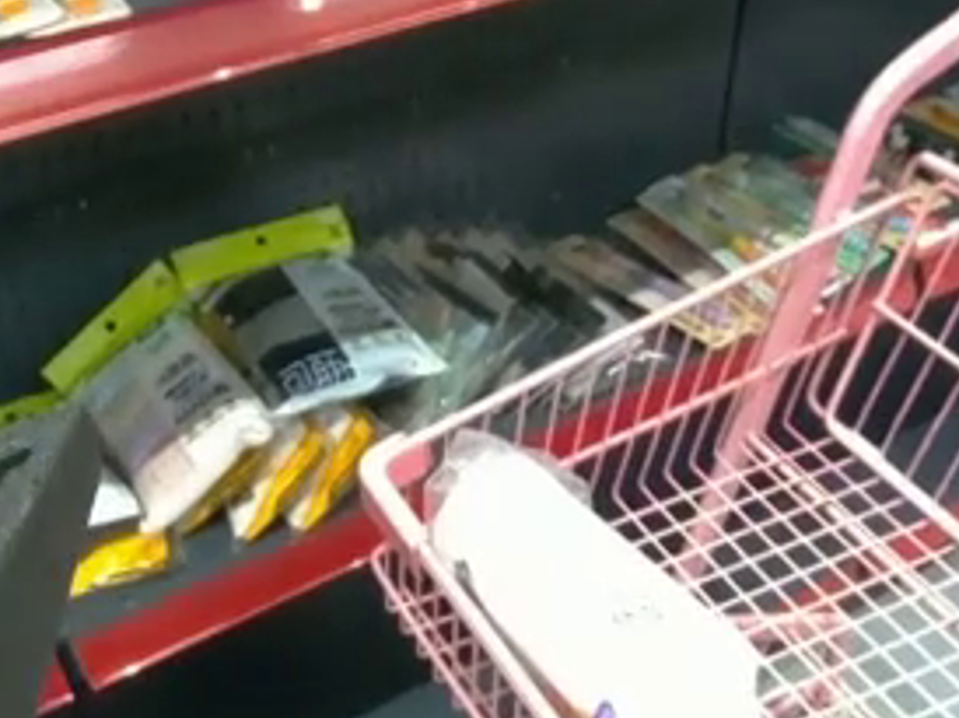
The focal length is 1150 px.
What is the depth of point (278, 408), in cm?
88.4
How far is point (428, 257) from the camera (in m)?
1.08
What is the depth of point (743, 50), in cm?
124.2
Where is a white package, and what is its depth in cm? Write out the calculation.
Position in the image: (649, 670)
Edges: (531, 671), (654, 567)
Size in pixels = √((654 − 531)² + (671 − 567)²) = 161 px
Physical size ≈ 7.5 cm
Distance = focal length × physical size / size in pixels = 1150 × 7.5 / 161 = 53.6 cm
